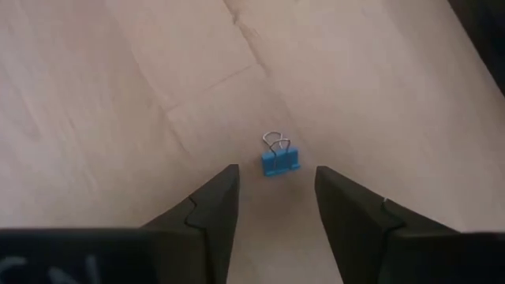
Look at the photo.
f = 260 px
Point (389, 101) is 0.0 cm above the floor.
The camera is 10.9 cm above the floor.
